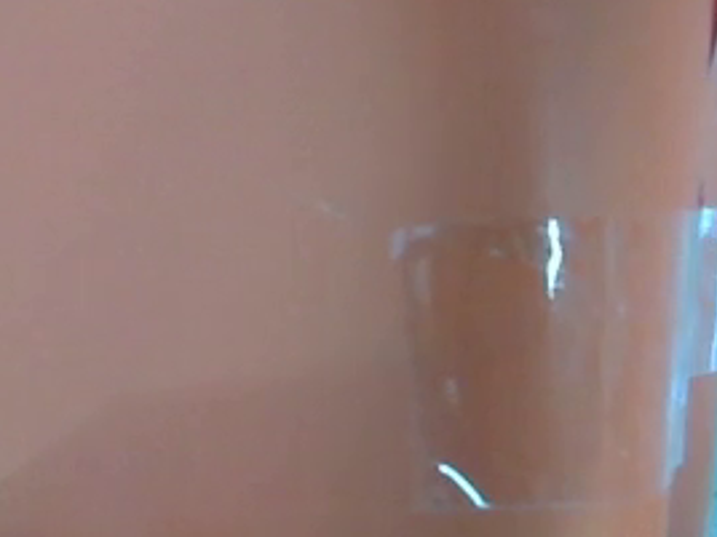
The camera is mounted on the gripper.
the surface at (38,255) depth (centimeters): 9.2
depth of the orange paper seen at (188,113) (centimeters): 8.9
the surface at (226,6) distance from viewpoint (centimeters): 8.8
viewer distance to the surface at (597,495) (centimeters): 7.9
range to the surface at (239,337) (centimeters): 8.6
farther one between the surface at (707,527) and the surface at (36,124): surface at (707,527)
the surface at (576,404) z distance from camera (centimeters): 7.9
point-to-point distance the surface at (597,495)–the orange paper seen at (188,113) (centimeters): 4.5
